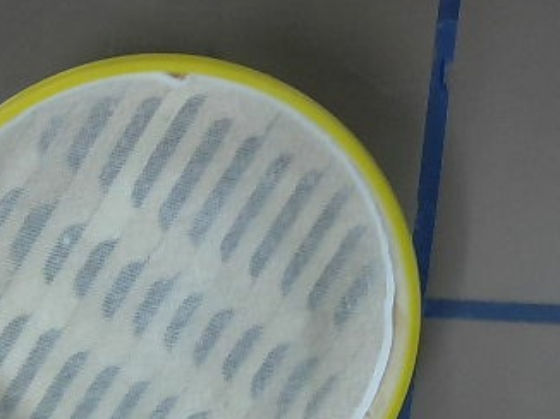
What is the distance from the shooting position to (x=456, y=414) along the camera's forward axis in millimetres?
418

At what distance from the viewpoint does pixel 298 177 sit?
0.357 meters

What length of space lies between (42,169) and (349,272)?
0.476 feet

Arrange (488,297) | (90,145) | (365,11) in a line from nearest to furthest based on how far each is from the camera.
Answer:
(90,145)
(365,11)
(488,297)

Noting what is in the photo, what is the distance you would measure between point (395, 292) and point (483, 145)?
90 millimetres

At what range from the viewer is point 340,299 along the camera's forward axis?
0.370 metres

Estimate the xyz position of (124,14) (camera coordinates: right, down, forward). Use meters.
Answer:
(-0.071, -0.089, 0.364)

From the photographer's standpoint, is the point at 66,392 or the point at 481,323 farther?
the point at 481,323

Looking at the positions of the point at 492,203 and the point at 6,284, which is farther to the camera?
the point at 492,203

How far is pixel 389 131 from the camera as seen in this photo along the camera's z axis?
1.273 feet

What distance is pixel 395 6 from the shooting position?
0.378 meters

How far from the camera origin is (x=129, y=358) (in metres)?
0.367

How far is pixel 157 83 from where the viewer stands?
336 mm

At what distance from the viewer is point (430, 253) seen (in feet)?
1.317

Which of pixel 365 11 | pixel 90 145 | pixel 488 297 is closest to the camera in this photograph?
pixel 90 145

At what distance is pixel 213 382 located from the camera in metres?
0.374

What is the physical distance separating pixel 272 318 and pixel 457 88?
0.140 metres

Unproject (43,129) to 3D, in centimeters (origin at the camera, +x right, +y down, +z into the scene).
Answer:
(-10.1, -3.4, 33.7)

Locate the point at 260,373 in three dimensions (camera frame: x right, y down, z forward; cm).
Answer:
(-0.9, 7.7, 37.5)

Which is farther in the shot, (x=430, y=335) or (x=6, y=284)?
(x=430, y=335)

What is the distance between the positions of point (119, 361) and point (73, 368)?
0.022m

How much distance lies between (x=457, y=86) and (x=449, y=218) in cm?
6.4

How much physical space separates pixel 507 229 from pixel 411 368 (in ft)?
0.304
